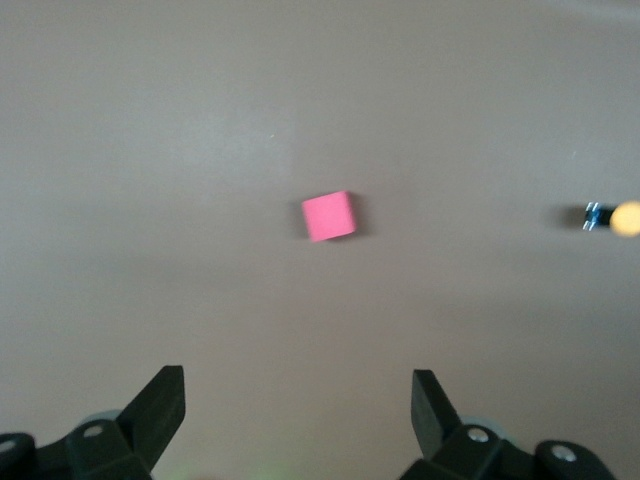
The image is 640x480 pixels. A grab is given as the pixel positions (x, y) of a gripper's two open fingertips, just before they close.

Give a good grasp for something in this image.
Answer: [[304, 222], [358, 208]]

